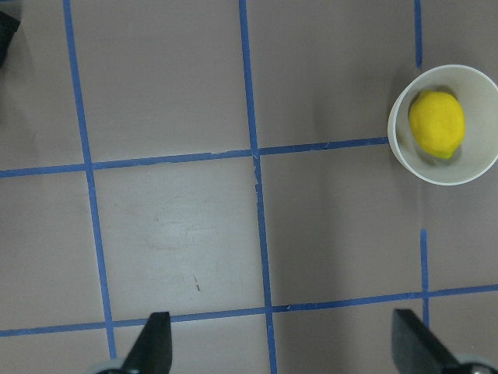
[request] Lining up with the lemon at [436, 117] — what's the left/right and up/down move for the gripper?
[reply] right: 0.224 meters; up: 0.114 meters
[request] How far forward, along the gripper's axis, is the lemon at [436, 117] from the tips of the jaws?
[reply] 0.321 meters
